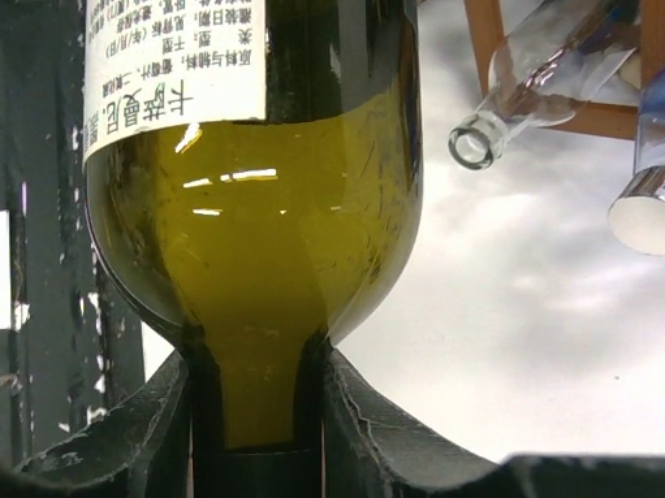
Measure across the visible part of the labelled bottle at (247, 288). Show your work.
True size ≈ 5.6 cm
Edges: (120, 288), (389, 288)
Apparent size = 389 - 120 = 269 px
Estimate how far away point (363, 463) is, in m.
0.07
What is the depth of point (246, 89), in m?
0.09
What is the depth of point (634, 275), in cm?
40.2
